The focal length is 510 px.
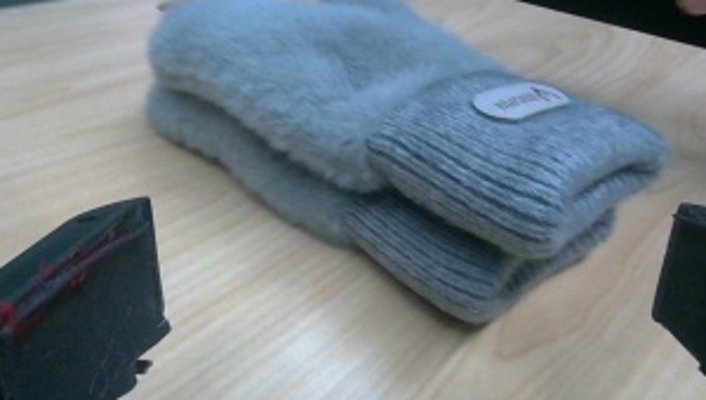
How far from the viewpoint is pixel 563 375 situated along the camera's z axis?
15.0 centimetres

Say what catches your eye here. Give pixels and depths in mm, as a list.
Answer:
- top cuff (518,100): 155 mm
- mittens (332,97): 178 mm

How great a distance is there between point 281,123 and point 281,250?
4.7 cm

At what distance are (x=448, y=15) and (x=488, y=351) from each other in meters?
0.36

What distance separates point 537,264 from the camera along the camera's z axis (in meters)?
0.17

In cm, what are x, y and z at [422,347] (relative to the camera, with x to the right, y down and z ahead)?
(2.1, 4.6, 15.7)

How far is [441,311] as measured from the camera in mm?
169

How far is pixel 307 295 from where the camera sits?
0.569ft

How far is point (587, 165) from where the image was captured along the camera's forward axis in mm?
137

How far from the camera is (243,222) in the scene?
0.20 meters

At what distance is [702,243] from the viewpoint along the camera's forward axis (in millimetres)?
81

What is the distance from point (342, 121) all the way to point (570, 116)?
2.77 inches

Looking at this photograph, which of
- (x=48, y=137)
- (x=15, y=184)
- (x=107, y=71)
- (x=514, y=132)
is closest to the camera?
(x=514, y=132)

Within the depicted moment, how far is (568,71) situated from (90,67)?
319 millimetres

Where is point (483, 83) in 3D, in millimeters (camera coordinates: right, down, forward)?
(42, -37, 164)

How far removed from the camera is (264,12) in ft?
0.67

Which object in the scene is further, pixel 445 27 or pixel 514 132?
pixel 445 27

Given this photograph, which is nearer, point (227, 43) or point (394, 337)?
point (394, 337)
